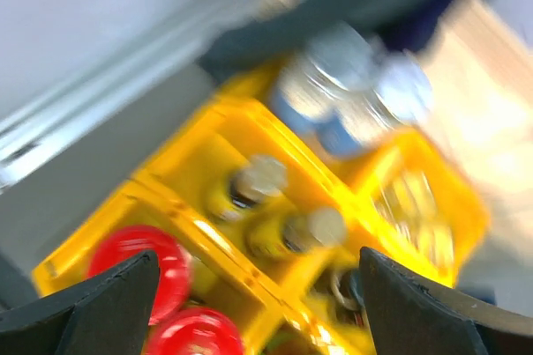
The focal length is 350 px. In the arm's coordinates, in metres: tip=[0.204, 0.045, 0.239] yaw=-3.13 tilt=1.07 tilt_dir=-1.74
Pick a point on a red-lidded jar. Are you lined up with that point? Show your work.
Red-lidded jar: pixel (194, 348)
Going straight down, the gripper lands at: (193, 265)
Offset right in the picture ≈ -0.014 m
Offset up in the picture ≈ -0.056 m
Picture right, in the arm's axes = (cos(yaw), sin(yaw)) = (cos(-3.13), sin(-3.13)) = (-1.000, -0.012)
Picture up, in the arm's axes = (-sin(yaw), cos(yaw)) = (0.012, -1.000)
Move = offset right × picture right + offset up × picture up = -0.014 × (-1.000, -0.012) + (-0.056) × (0.012, -1.000) = (0.013, 0.056) m
Goal = tip + move = (0.204, 0.045) + (0.013, 0.056) = (0.217, 0.101) m
Length of the move = √(0.013² + 0.056²) = 0.057 m
Lined up (within 0.02 m)? 0.057 ≥ 0.02, so no
